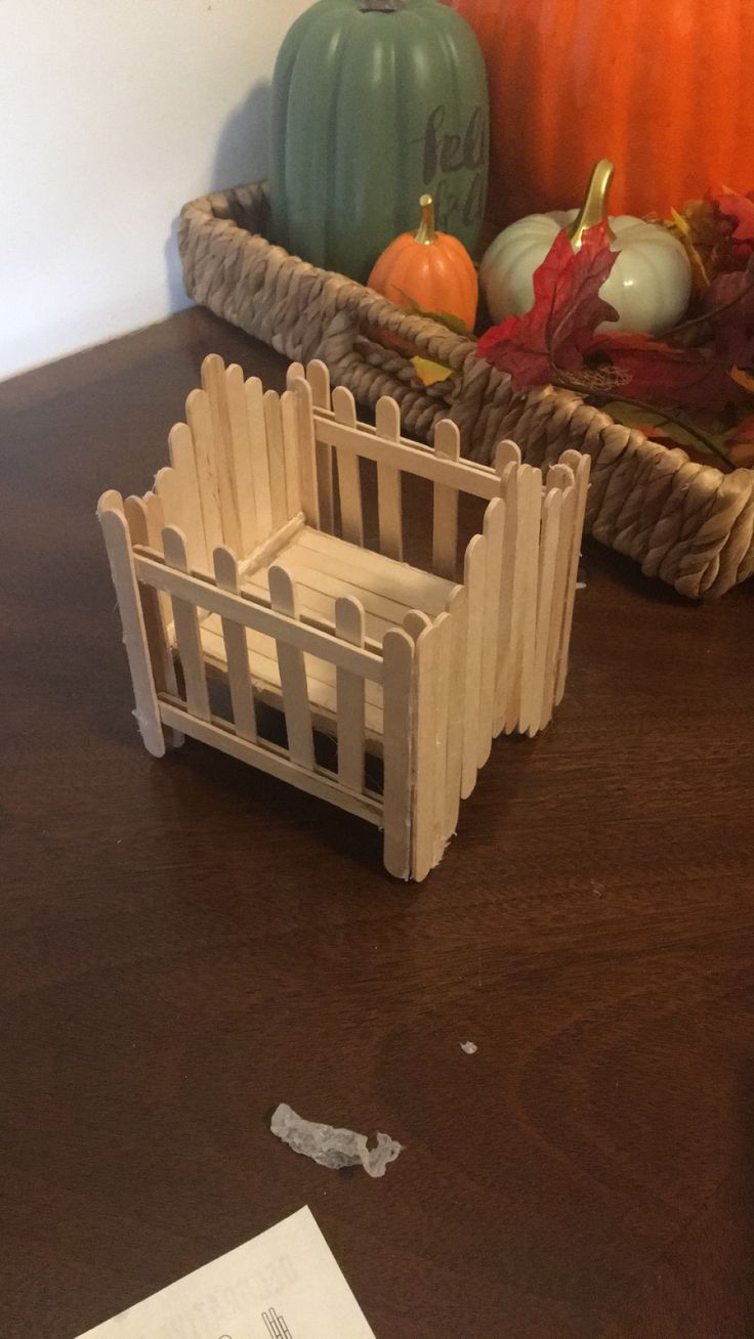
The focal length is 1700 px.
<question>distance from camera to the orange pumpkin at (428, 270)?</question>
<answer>The camera is 855 millimetres from the orange pumpkin at (428, 270).</answer>
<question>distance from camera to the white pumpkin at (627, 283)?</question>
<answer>The camera is 815 millimetres from the white pumpkin at (627, 283).</answer>
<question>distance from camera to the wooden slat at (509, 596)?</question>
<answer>The camera is 655 millimetres from the wooden slat at (509, 596).</answer>
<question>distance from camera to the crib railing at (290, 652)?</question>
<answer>The camera is 638 millimetres from the crib railing at (290, 652).</answer>
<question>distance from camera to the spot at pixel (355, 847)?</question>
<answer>The camera is 677 millimetres from the spot at pixel (355, 847).</answer>
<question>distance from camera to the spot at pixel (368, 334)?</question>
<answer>The camera is 866 millimetres from the spot at pixel (368, 334).</answer>
